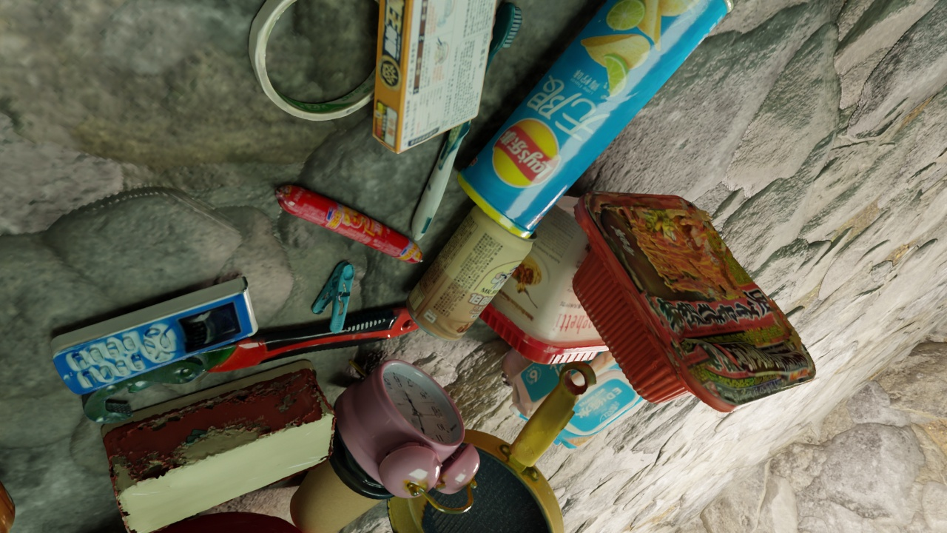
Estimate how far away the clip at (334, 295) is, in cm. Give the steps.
Edge pixels: (346, 260), (330, 332)
Actual size across the view ≈ 5.7 cm
Size in the image = √((346 − 330)² + (332 − 260)²) = 74 px
Focal length ≈ 680 px
Distance = focal length × actual size ÷ size in the image = 680 × 5.7 ÷ 74 = 52.4 cm
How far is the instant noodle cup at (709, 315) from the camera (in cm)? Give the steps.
Edge pixels: (593, 191), (732, 409)
Actual size across the view ≈ 19.6 cm
Size in the image = √((732 − 593)² + (409 − 191)²) = 259 px
Distance = focal length × actual size ÷ size in the image = 680 × 19.6 ÷ 259 = 51.5 cm
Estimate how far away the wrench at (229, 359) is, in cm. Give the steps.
Edge pixels: (83, 410), (407, 310)
Actual size across the view ≈ 26.9 cm
Size in the image = √((407 − 83)² + (410 − 310)²) = 339 px
Distance = focal length × actual size ÷ size in the image = 680 × 26.9 ÷ 339 = 54.0 cm
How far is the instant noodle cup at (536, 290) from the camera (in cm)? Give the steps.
Edge pixels: (563, 196), (562, 362)
Actual size across the view ≈ 14.8 cm
Size in the image = √((563 − 562)² + (362 − 196)²) = 166 px
Distance = focal length × actual size ÷ size in the image = 680 × 14.8 ÷ 166 = 60.6 cm
